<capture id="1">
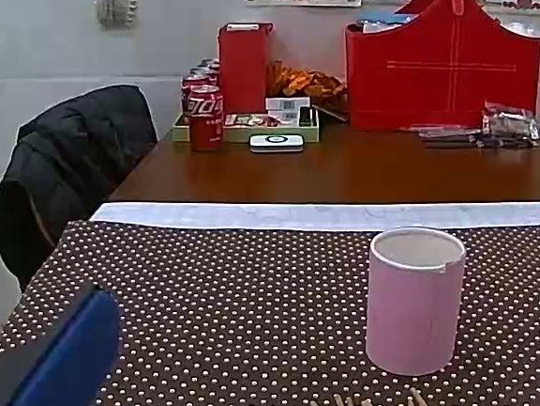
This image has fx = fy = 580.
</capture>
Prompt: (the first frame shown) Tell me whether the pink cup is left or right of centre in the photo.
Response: Right

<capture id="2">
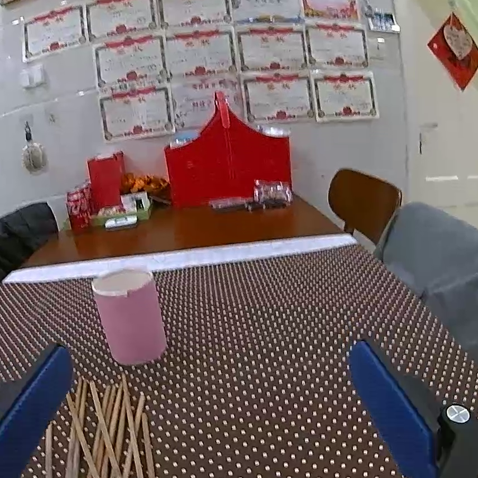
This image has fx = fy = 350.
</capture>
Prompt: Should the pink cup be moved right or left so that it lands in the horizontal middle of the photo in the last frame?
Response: Right

